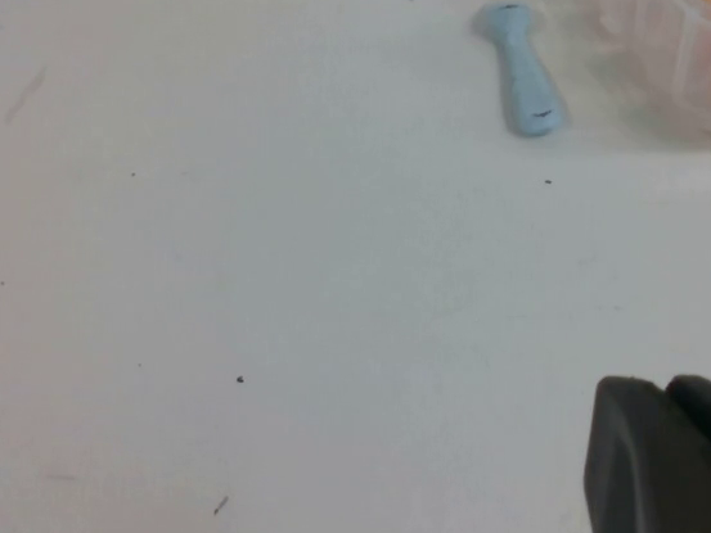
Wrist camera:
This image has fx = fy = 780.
Check whether the distance from the camera to the point at [666, 306] exceeds 200 millimetres. Answer yes or no. -> yes
Check whether the distance from the camera to the point at [131, 109] exceeds 280 millimetres. Answer yes or no. -> yes
Check whether the distance from the camera to the point at [590, 165] exceeds 600 millimetres. Answer yes or no. -> no
Check whether the distance from the camera to the point at [319, 515] exceeds 120 millimetres. Answer yes or no. -> yes
Check whether the distance from the camera to the point at [378, 525] exceeds 140 millimetres. Answer yes or no. -> yes
Check whether the distance from the camera to the point at [16, 443] exceeds 200 millimetres. Answer yes or no. -> yes
What distance separates the point at [215, 293] from the camera? Reply in plain English. -> I'd estimate 334 millimetres.
Tell me the distance between the point at [590, 165] and the point at [666, 306]. Reply in plain English. -> I get 97 millimetres.
